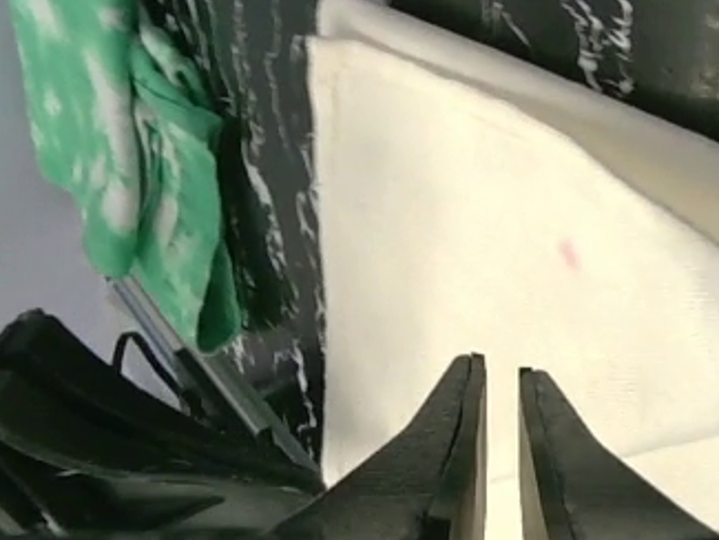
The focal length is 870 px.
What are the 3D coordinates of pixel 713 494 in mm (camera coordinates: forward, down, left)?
(221, 61, -95)

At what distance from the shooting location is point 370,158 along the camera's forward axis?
301 millimetres

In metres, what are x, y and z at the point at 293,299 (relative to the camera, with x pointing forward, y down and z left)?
(0.454, 0.015, 0.032)

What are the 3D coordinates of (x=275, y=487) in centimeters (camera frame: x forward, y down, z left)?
(33.3, 8.1, 3.0)

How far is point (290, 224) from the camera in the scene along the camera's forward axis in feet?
1.380

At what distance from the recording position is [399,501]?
3.43 inches

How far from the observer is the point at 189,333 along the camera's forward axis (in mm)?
526

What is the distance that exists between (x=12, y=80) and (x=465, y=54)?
59.4cm

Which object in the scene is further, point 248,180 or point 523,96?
point 248,180

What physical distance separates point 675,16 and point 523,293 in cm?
9.6

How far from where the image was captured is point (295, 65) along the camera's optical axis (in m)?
0.357

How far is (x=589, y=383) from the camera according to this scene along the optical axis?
237mm

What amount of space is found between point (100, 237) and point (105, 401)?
0.237 meters

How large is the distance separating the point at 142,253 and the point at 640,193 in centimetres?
41.5

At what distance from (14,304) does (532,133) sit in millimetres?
732

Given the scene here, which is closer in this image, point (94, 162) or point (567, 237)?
point (567, 237)

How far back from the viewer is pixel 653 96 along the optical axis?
0.195 meters

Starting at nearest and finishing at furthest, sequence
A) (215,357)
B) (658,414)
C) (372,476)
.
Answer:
(372,476)
(658,414)
(215,357)

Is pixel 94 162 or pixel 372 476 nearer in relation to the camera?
pixel 372 476

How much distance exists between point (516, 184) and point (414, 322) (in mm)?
96

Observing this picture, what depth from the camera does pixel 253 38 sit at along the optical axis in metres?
0.384

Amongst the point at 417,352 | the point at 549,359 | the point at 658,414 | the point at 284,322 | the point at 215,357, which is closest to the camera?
the point at 658,414

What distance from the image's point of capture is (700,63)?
0.180 meters
